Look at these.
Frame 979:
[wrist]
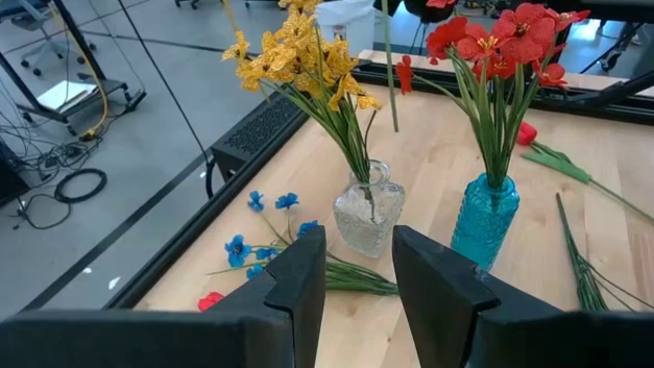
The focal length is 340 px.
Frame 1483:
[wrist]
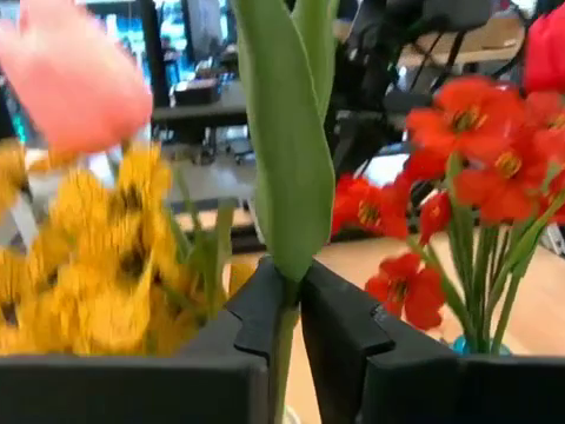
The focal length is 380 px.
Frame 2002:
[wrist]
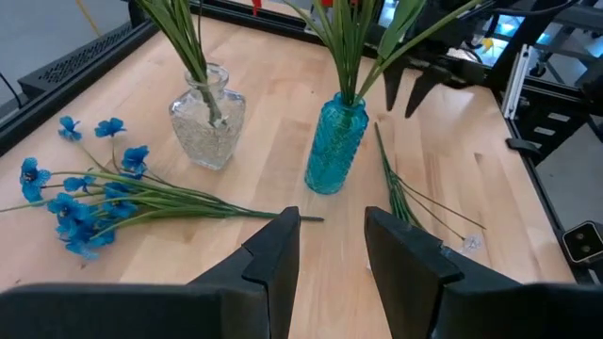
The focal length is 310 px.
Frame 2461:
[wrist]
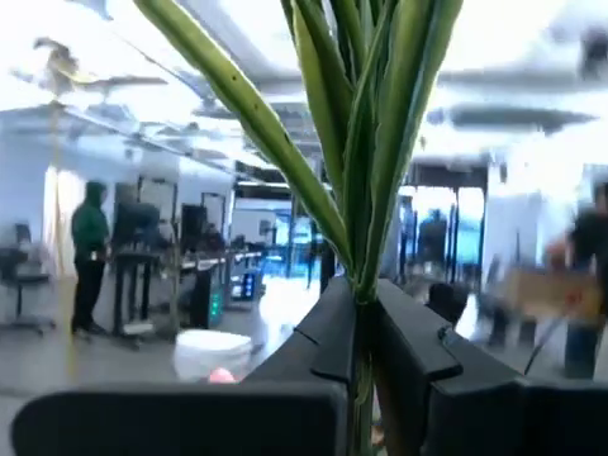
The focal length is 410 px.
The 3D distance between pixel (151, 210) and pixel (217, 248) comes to 79 centimetres.
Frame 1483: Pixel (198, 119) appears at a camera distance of 110 centimetres.
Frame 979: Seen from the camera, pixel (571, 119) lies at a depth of 64 centimetres.
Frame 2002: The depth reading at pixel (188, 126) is 35 centimetres.
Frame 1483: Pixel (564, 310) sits 50 centimetres from the camera.
